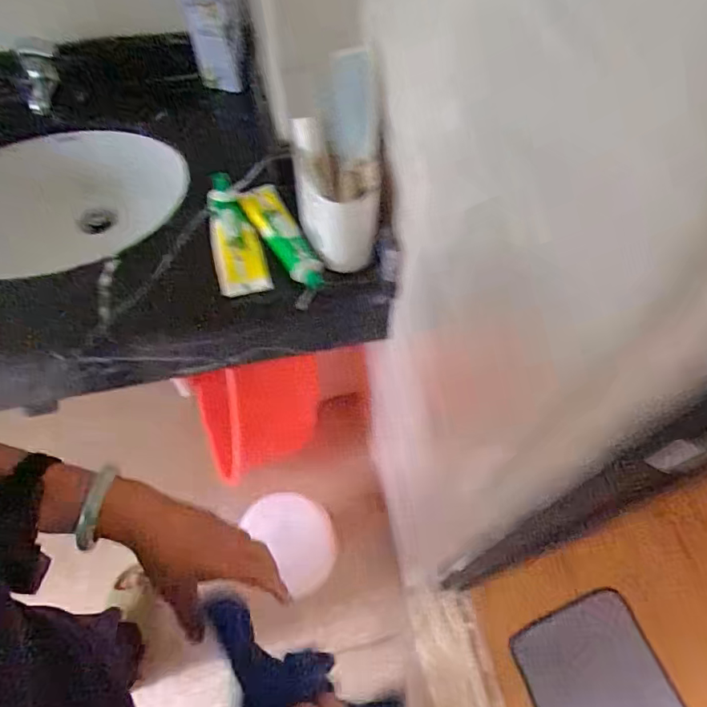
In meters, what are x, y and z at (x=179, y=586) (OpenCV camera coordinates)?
(-0.143, 0.191, 0.411)

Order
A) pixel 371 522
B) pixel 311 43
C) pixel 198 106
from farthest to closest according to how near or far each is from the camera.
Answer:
pixel 371 522
pixel 198 106
pixel 311 43

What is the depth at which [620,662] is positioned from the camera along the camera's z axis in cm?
110.9

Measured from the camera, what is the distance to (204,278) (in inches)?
25.99

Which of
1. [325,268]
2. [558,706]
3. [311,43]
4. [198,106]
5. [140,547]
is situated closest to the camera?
[140,547]

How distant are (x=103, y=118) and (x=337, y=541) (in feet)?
3.525

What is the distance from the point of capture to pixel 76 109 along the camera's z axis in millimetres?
833

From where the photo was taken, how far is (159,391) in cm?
118.9

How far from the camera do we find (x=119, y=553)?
1219 millimetres

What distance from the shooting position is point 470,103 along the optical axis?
2.380 ft

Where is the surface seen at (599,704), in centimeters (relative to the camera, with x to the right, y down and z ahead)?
(53.4, 76.0, 108.3)

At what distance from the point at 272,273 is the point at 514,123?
437mm

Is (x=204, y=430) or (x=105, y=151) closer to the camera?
(x=105, y=151)

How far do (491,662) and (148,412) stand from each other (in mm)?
977

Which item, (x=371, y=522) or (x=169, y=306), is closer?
(x=169, y=306)

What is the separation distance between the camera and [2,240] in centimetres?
99.7

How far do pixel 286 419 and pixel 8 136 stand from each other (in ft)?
2.567

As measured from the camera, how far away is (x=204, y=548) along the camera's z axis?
1.413 feet

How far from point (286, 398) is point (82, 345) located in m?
0.585

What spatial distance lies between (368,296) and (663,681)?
43.55 inches

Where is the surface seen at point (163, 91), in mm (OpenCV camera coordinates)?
(-368, -508, 971)

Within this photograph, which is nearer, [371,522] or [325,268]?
[325,268]

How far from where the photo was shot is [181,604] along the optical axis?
0.407m
